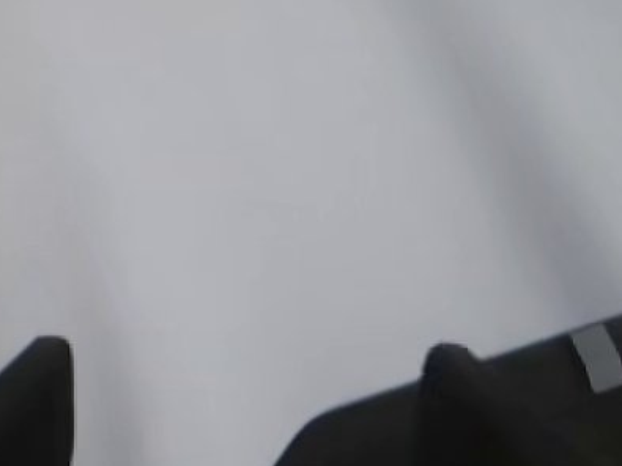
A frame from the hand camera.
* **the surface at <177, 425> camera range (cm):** 32.0
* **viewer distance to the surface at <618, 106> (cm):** 44.2
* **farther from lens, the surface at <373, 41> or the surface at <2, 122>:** surface at <373, 41>
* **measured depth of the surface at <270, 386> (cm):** 33.5
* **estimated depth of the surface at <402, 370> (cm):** 35.2
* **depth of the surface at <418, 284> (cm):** 37.1
